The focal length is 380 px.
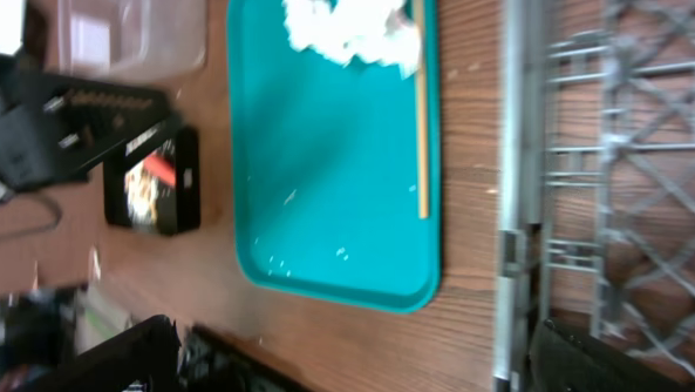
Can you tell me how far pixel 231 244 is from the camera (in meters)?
0.567

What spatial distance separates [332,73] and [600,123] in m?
0.270

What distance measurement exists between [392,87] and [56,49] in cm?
72.8

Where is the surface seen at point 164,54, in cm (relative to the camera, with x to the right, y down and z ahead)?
(-25.4, -19.6, 53.1)

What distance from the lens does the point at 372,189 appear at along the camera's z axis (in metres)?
0.406

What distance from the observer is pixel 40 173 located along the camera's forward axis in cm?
22.4

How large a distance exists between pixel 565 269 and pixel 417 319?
5.96 inches

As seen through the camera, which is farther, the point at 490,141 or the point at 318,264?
the point at 318,264

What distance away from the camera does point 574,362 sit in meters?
0.077

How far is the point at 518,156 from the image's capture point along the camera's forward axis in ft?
0.745

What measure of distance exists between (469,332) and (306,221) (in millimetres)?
222

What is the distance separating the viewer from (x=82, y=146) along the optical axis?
23.2 cm

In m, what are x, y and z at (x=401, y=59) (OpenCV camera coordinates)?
(0.052, -0.131, 0.365)

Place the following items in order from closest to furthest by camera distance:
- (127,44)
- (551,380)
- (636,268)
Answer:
(551,380) → (636,268) → (127,44)

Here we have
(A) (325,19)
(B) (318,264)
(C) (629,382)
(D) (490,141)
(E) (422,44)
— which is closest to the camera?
(C) (629,382)

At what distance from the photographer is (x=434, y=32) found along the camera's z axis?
0.347m

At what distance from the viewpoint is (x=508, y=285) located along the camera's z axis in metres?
0.232

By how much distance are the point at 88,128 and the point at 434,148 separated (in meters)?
0.265

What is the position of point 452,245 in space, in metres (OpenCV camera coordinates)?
(0.100, 0.047, 0.358)

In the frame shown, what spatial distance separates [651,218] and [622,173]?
36mm

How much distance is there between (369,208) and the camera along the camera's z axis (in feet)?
1.339

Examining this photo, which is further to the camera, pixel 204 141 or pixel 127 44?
pixel 127 44

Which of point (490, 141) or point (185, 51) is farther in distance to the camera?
point (185, 51)
